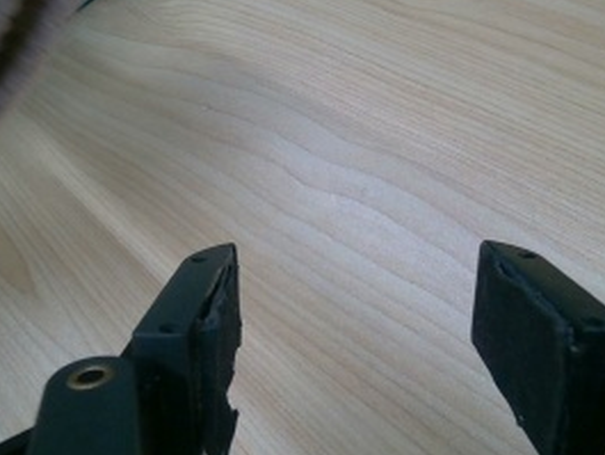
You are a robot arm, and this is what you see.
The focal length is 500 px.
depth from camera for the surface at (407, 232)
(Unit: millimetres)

188 millimetres

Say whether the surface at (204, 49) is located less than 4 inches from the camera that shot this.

no

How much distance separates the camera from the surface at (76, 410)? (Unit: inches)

2.4 inches

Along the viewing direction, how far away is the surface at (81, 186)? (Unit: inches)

9.1 inches

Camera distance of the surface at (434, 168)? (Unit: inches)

7.9 inches

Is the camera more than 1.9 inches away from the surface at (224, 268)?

yes

